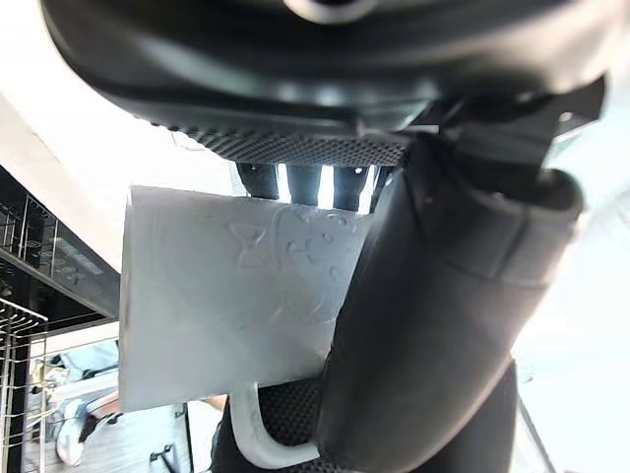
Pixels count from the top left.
What's the distance to the cup near 226,296 from the camera position? Depth: 9.4 centimetres.
The spot at pixel 195,69 is it farther from camera than the spot at pixel 305,341? Reply YES or NO. NO
Is the spot at pixel 297,151 less than 20 centimetres out from the lens? Reply YES or NO. YES
If I'm looking through this camera, how far away is the spot at pixel 512,435? Estimated at 7.5 centimetres.
What's the distance to the spot at pixel 388,324 from the camera position? Maybe 6.1 centimetres.
